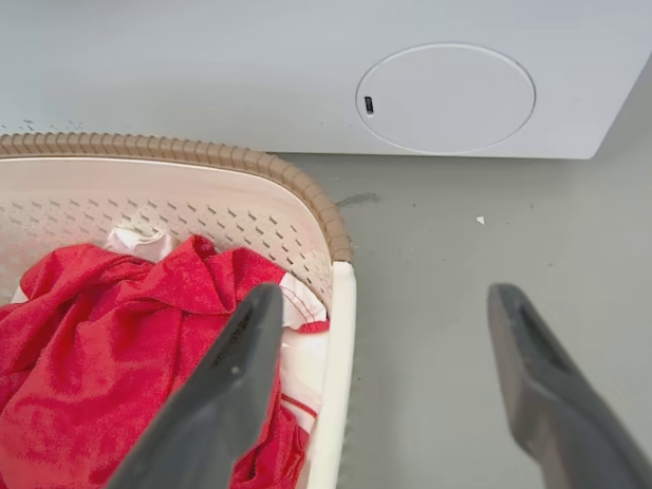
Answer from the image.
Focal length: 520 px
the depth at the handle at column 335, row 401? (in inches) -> Maybe 8.3 inches.
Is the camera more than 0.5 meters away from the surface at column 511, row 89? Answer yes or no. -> No.
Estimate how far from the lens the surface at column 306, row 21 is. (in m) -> Looks like 0.304 meters.
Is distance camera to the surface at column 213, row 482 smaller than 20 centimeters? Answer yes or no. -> Yes.
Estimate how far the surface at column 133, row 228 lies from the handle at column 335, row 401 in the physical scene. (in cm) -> It's about 22.7 centimeters.
